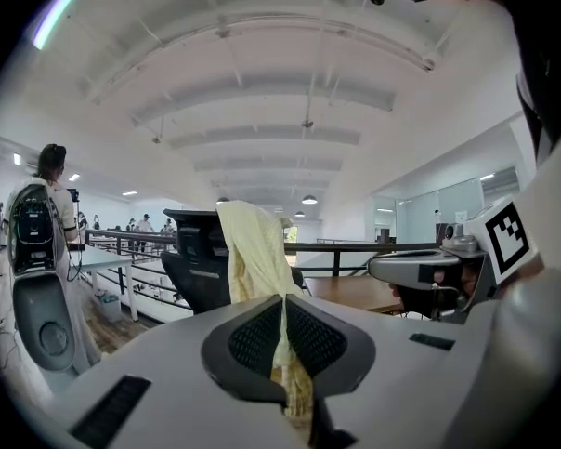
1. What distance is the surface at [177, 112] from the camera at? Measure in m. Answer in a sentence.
The depth is 2.10 metres.
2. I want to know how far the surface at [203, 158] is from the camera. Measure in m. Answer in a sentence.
I'd estimate 3.97 metres.
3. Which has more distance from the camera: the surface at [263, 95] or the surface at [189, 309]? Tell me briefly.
The surface at [263, 95].
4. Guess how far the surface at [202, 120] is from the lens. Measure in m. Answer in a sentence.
The camera is 2.52 metres from the surface at [202, 120].
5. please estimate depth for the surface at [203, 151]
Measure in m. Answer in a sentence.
It's about 3.62 metres away.
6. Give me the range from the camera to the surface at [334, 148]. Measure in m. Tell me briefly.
About 3.38 metres.
